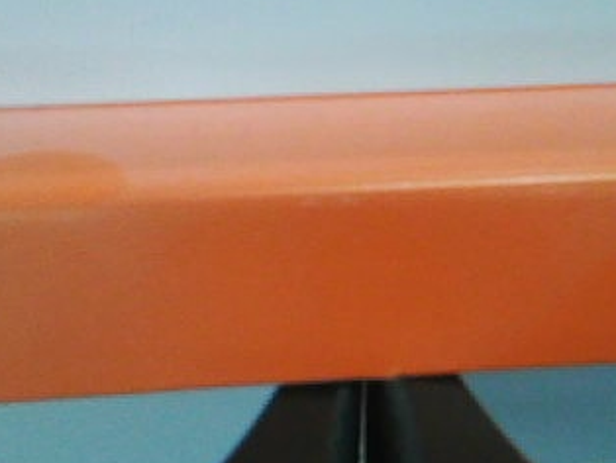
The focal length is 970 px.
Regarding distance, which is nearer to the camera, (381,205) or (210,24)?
(381,205)

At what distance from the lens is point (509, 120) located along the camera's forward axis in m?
0.11

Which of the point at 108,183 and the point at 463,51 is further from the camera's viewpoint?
the point at 463,51

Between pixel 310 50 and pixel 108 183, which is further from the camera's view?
pixel 310 50

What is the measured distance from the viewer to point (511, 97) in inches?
4.74

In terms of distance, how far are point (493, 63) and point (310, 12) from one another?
0.081 ft

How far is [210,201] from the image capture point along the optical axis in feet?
0.32

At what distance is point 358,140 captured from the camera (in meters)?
0.11

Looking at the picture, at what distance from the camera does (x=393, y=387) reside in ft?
0.32

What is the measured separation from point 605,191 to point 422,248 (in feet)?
0.06

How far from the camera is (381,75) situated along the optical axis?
0.401 ft

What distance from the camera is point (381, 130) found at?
0.364ft

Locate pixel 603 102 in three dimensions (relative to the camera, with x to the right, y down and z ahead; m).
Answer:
(0.036, -0.016, 0.116)

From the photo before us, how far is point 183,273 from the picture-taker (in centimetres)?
9.8

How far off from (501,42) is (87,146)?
52 millimetres

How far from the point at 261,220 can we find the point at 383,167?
0.01 m

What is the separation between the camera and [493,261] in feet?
0.32

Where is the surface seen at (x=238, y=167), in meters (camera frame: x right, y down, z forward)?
(-0.007, -0.007, 0.099)

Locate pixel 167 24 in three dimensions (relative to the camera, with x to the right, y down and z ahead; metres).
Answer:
(-0.017, -0.025, 0.117)

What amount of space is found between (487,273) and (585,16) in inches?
1.60
